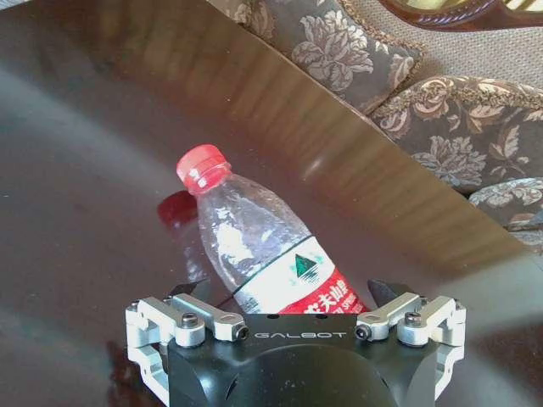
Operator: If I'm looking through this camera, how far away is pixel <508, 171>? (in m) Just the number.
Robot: 1.32
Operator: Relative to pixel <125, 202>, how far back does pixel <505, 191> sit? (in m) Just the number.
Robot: 1.04
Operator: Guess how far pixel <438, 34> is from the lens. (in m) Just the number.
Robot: 1.34
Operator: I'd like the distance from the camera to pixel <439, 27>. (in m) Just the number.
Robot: 1.34
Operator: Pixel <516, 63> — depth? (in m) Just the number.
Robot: 1.29
